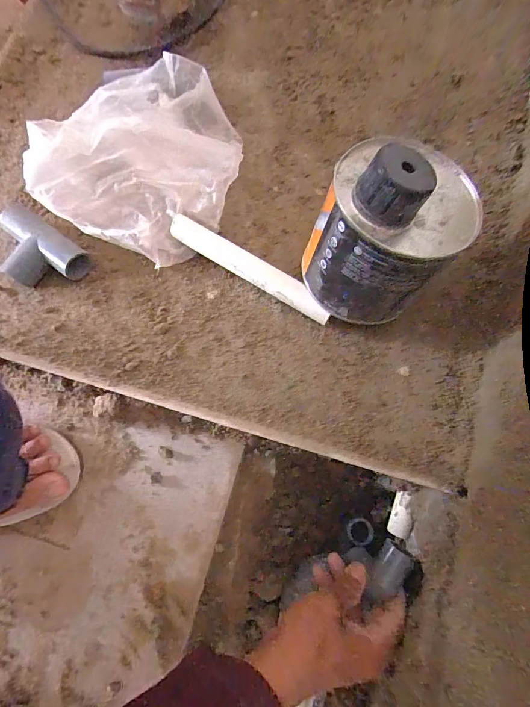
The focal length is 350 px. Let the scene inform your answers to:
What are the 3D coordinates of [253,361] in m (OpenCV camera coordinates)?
(-0.010, 0.007, 0.310)

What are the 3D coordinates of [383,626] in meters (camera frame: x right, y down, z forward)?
(0.102, 0.235, 0.305)

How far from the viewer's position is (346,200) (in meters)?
0.222

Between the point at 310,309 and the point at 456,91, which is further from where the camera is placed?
the point at 456,91

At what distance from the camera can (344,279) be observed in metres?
0.252

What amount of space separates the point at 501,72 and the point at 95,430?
1.913ft

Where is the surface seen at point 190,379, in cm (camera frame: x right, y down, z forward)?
(-6.5, 2.3, 31.0)

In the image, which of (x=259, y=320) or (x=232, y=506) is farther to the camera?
(x=232, y=506)

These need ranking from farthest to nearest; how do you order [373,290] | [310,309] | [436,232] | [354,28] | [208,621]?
[354,28] > [208,621] > [310,309] > [373,290] > [436,232]

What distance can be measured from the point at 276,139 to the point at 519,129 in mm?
237

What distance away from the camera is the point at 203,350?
0.316m

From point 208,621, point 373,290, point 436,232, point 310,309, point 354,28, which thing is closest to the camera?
point 436,232

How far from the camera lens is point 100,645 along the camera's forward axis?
1.169 feet

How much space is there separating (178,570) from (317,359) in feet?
0.865

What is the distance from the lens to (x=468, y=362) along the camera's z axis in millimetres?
295

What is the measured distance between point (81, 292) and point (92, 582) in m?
0.298

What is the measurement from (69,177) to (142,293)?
111 mm

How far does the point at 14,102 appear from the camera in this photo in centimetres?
37.4

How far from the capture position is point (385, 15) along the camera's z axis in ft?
1.272

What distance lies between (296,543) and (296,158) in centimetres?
42.8

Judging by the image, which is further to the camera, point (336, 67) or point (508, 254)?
point (336, 67)

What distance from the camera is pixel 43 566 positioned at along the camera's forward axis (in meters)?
0.371

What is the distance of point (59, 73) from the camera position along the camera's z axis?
1.242 feet
